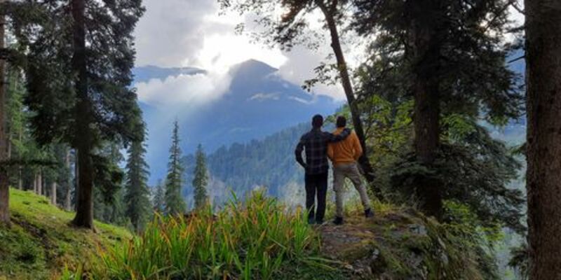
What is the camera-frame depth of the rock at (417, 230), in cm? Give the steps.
Edges: (408, 227), (426, 231)
Real size across the view ≈ 23.5 cm
Size in the image = √((426 - 408)² + (231 - 227)²) = 18 px
Focal length ≈ 430 px
Distance from the camera = focal length · real size / size in the image = 430 · 23.5 / 18 = 561.4 cm
